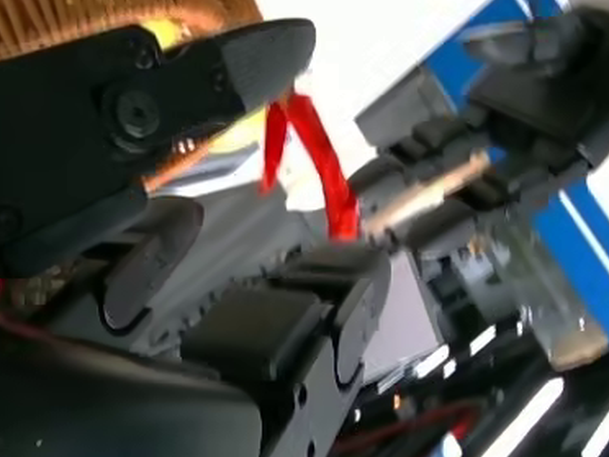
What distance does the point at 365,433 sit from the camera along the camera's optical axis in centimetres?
455.3

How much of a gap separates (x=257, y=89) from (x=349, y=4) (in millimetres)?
443

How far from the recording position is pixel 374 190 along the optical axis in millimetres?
384

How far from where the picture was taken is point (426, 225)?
0.35m

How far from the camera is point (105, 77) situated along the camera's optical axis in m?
0.08

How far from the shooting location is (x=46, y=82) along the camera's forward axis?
0.08 meters

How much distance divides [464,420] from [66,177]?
4.62m

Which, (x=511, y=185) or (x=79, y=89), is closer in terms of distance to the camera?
(x=79, y=89)

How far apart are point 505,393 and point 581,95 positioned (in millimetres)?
4364

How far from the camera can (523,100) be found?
367mm

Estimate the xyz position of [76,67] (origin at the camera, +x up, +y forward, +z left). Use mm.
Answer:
(20, 79, 28)

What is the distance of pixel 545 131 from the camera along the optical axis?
355 mm

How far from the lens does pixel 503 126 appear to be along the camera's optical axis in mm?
376

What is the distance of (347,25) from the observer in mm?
549

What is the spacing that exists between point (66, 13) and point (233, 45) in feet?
0.47

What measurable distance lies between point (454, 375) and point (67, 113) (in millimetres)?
4712

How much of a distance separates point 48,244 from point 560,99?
335 millimetres

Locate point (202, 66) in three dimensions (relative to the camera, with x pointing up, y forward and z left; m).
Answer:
(0.023, 0.091, 0.015)

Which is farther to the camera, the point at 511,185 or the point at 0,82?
the point at 511,185

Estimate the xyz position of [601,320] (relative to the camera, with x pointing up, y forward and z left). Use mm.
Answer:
(-181, 1300, -582)

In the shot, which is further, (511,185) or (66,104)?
(511,185)
